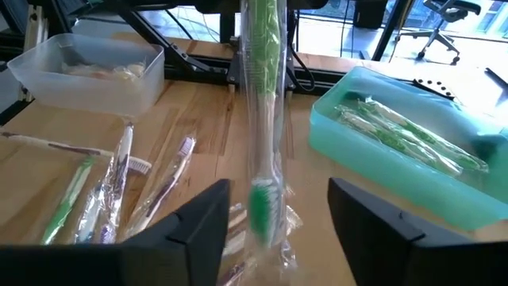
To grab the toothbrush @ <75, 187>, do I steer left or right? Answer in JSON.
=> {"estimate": "left"}
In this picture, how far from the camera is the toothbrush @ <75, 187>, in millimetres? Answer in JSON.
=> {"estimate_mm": 293}
